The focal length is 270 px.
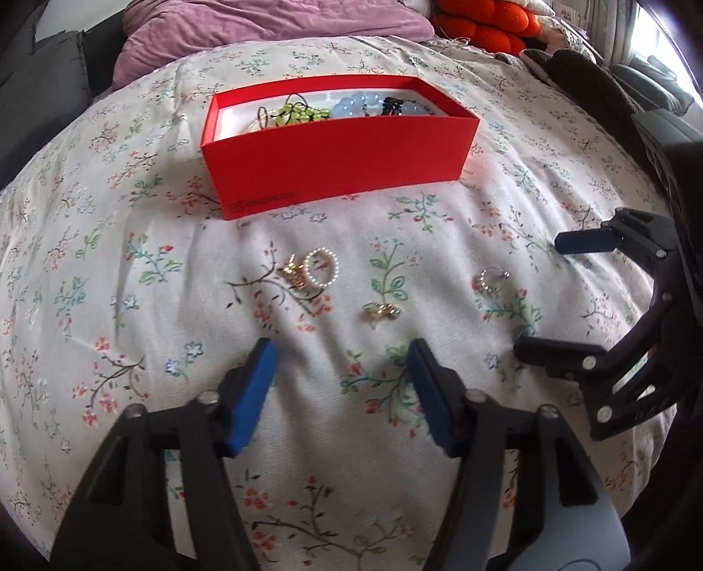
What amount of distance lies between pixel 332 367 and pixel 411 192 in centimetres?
12.8

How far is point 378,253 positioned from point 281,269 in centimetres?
5.3

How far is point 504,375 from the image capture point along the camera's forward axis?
111 mm

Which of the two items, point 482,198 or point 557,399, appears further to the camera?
point 482,198

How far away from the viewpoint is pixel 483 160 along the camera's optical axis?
204 mm

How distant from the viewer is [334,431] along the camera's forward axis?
0.323 ft

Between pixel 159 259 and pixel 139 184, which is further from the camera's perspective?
pixel 139 184

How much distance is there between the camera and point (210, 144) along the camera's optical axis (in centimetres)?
11.5

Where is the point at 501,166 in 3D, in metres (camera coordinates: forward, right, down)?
(0.200, 0.148, -0.101)

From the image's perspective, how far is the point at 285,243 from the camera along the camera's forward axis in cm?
14.9

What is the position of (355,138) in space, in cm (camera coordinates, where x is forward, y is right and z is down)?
(14.0, 0.9, -7.9)

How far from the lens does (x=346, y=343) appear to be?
12.2 centimetres

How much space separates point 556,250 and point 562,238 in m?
0.010

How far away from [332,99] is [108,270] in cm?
20.6

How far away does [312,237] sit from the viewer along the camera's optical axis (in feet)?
0.496

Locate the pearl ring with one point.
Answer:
(321, 267)

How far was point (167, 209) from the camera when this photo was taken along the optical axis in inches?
6.19

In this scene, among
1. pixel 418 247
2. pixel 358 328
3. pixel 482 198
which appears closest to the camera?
pixel 358 328
